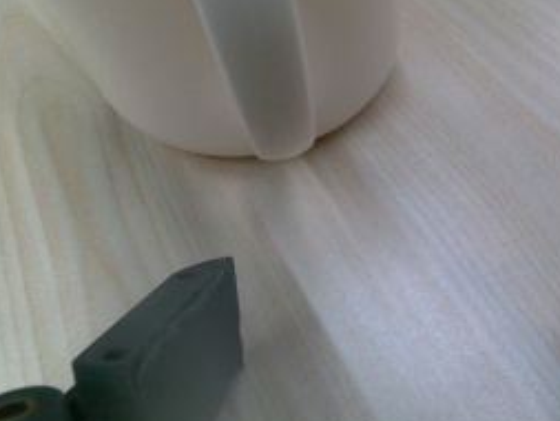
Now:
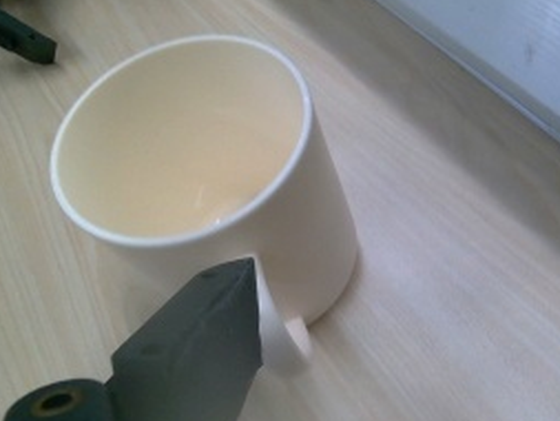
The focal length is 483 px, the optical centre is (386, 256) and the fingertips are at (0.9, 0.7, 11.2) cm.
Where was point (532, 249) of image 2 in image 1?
out of view
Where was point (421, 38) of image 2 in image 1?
out of view
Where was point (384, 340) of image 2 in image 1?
[425, 184]
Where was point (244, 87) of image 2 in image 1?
out of view
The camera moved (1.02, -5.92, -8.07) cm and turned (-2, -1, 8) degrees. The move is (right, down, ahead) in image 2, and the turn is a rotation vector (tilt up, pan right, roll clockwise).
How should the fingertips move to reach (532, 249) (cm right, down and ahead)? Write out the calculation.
In image 1: out of view, so can't triangulate
Depth ≈ 21.6 cm
Right of the camera = (x - centre x) * depth / focal length = (532 - 386) * 21.6 / 483 = 6.5 cm
Down from the camera = (y - centre y) * depth / focal length = (249 - 256) * 21.6 / 483 = -0.3 cm
Offset = (right, down, depth) - fingertips = (6.5, -0.3, 21.6) - (0.9, 0.7, 11.2) = (5.6, -1.0, 10.4) cm
Is that point where the fingertips would close? no
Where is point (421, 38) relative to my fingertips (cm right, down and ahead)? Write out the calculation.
In image 1: out of view, so can't triangulate
Depth ≈ 28.3 cm
Right of the camera = (x - centre x) * depth / focal length = (421 - 386) * 28.3 / 483 = 2.1 cm
Down from the camera = (y - centre y) * depth / focal length = (38 - 256) * 28.3 / 483 = -12.8 cm
Offset = (right, down, depth) - fingertips = (2.1, -12.8, 28.3) - (0.9, 0.7, 11.2) = (1.2, -13.5, 17.1) cm
Is that point where the fingertips would close? no
